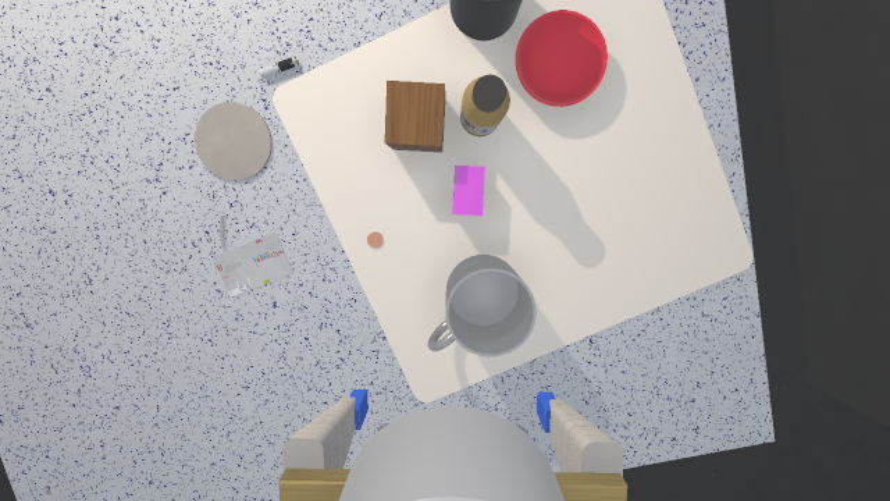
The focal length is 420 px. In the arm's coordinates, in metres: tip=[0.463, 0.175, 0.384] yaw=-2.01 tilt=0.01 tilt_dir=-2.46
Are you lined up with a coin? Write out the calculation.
Coin: at (374, 240)
Where the gripper would land: (450, 262)
Error right in the picture ~ -0.091 m
Error up in the picture ~ 0.028 m
Picture right, in the arm's axes = (cos(yaw), sin(yaw)) = (cos(-2.01), sin(-2.01)) = (-0.425, -0.905)
Picture up, in the arm's axes = (-sin(yaw), cos(yaw)) = (0.905, -0.425)
Move = error right * picture right + error up * picture up = -0.091 * (-0.425, -0.905) + 0.028 * (0.905, -0.425) = (0.064, 0.070) m
New position = tip + move = (0.463, 0.175) + (0.064, 0.070) = (0.527, 0.245) m
Length of the move = sqrt(0.064**2 + 0.070**2) = 0.095 m
Lined up (within 0.02 m)? 0.095 >= 0.02, so no
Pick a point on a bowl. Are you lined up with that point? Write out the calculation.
Bowl: at (561, 57)
Where the gripper would land: (450, 262)
Error right in the picture ~ 0.125 m
Error up in the picture ~ 0.235 m
Picture right, in the arm's axes = (cos(yaw), sin(yaw)) = (cos(-2.01), sin(-2.01)) = (-0.425, -0.905)
Picture up, in the arm's axes = (-sin(yaw), cos(yaw)) = (0.905, -0.425)
Move = error right * picture right + error up * picture up = 0.125 * (-0.425, -0.905) + 0.235 * (0.905, -0.425) = (0.160, -0.213) m
New position = tip + move = (0.463, 0.175) + (0.160, -0.213) = (0.623, -0.038) m
Length of the move = sqrt(0.160**2 + (-0.213)**2) = 0.266 m
Lined up (within 0.02 m)? 0.266 >= 0.02, so no
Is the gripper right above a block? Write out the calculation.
Block: at (469, 189)
Where the gripper would land: (450, 262)
Error right in the picture ~ 0.021 m
Error up in the picture ~ 0.087 m
Picture right, in the arm's axes = (cos(yaw), sin(yaw)) = (cos(-2.01), sin(-2.01)) = (-0.425, -0.905)
Picture up, in the arm's axes = (-sin(yaw), cos(yaw)) = (0.905, -0.425)
Move = error right * picture right + error up * picture up = 0.021 * (-0.425, -0.905) + 0.087 * (0.905, -0.425) = (0.070, -0.056) m
New position = tip + move = (0.463, 0.175) + (0.070, -0.056) = (0.533, 0.119) m
Length of the move = sqrt(0.070**2 + (-0.056)**2) = 0.090 m
Lined up (within 0.02 m)? 0.090 >= 0.02, so no
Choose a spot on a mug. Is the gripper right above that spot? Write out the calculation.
Mug: at (486, 308)
Where the gripper would land: (450, 262)
Error right in the picture ~ 0.044 m
Error up in the picture ~ -0.056 m
Picture right, in the arm's axes = (cos(yaw), sin(yaw)) = (cos(-2.01), sin(-2.01)) = (-0.425, -0.905)
Picture up, in the arm's axes = (-sin(yaw), cos(yaw)) = (0.905, -0.425)
Move = error right * picture right + error up * picture up = 0.044 * (-0.425, -0.905) + (-0.056) * (0.905, -0.425) = (-0.069, -0.016) m
New position = tip + move = (0.463, 0.175) + (-0.069, -0.016) = (0.394, 0.159) m
Length of the move = sqrt((-0.069)**2 + (-0.016)**2) = 0.071 m
Lined up (within 0.02 m)? 0.071 >= 0.02, so no
